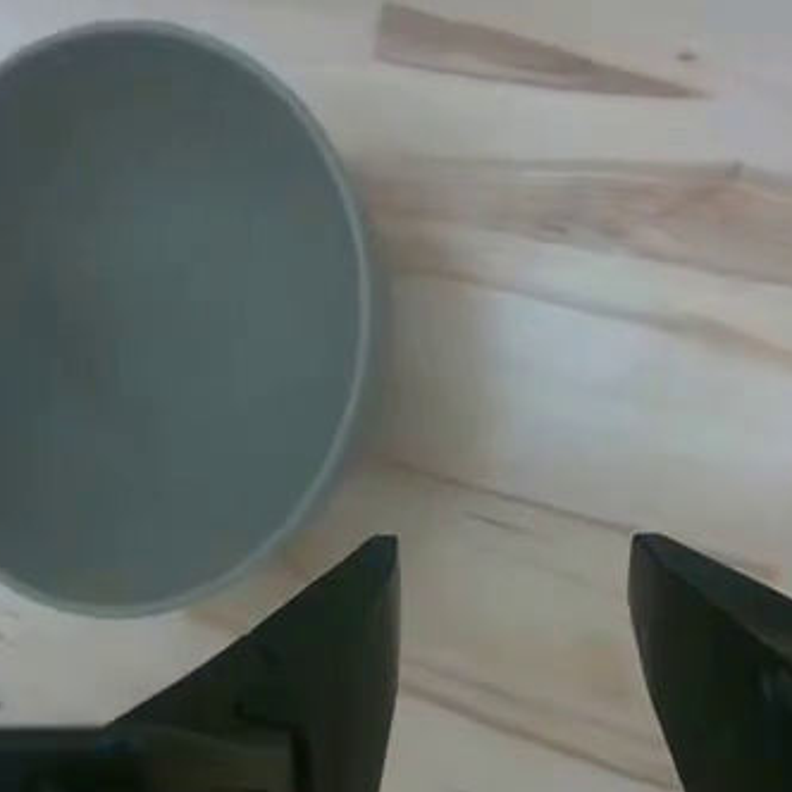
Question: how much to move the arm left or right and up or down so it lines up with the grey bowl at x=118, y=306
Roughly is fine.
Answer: Just 112 mm left and 6 mm up.

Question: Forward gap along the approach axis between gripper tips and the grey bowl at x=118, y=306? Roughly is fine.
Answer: 144 mm.

